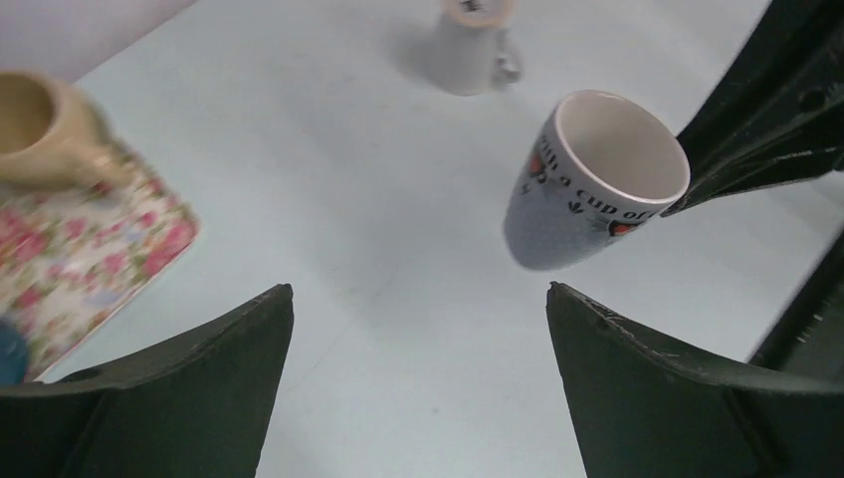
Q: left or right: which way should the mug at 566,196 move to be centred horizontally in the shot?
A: left
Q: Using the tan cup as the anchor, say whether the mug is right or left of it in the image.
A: right
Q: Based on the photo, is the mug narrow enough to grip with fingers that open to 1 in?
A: No.
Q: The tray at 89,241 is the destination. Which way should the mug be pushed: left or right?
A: left
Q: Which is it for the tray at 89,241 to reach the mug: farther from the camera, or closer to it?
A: closer
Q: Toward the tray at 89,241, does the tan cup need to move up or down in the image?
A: down
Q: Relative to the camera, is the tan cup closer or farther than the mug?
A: farther
